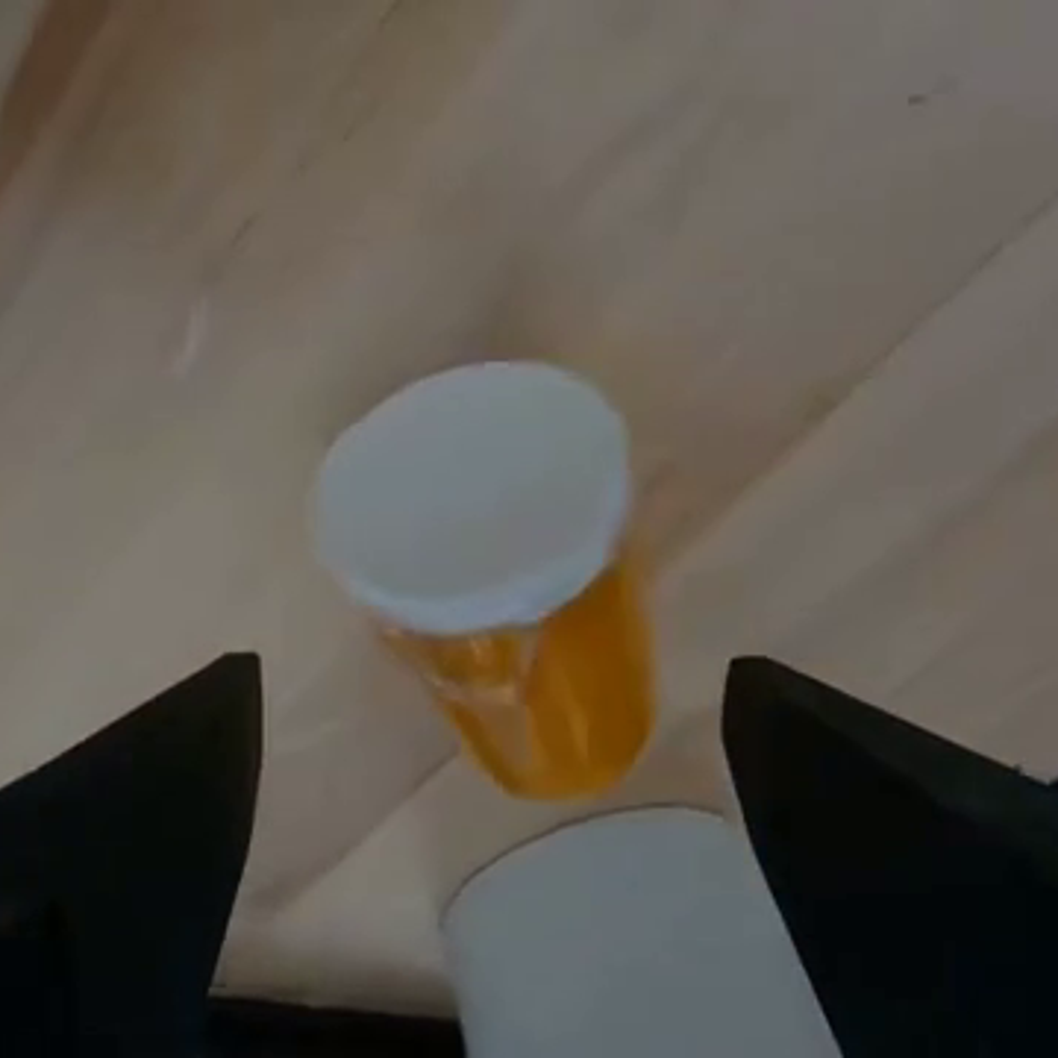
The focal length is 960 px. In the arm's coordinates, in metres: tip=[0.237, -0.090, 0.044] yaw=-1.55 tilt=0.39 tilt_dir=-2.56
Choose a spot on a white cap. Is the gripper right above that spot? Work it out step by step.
White cap: at (468, 504)
Spot straight below the gripper: (479, 625)
Gap right in the picture ~ 0.002 m
Gap up in the picture ~ 0.008 m
Picture right, in the arm's axes = (cos(yaw), sin(yaw)) = (cos(-1.55), sin(-1.55)) = (0.021, -1.000)
Picture up, in the arm's axes = (-sin(yaw), cos(yaw)) = (1.000, 0.021)
Move = gap right * picture right + gap up * picture up = 0.002 * (0.021, -1.000) + 0.008 * (1.000, 0.021) = (0.008, -0.002) m
New position = tip + move = (0.237, -0.090) + (0.008, -0.002) = (0.245, -0.092) m
Length of the move = sqrt(0.008**2 + (-0.002)**2) = 0.008 m
Lined up (within 0.02 m)? 0.008 < 0.02, so yes
